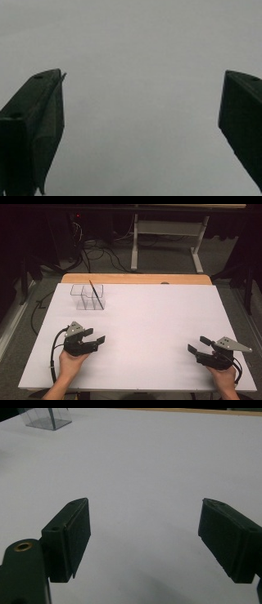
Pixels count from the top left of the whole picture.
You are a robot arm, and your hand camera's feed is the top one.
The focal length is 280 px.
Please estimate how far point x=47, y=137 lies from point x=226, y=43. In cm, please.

About 20.1 centimeters, straight-line.

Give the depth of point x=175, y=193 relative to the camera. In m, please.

Its depth is about 0.150 meters.

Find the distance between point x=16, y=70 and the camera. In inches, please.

The camera is 6.9 inches from point x=16, y=70.

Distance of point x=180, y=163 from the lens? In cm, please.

About 16.1 centimeters from the camera.

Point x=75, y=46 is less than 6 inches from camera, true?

no

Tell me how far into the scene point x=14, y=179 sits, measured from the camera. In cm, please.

It's about 7.2 centimeters away.

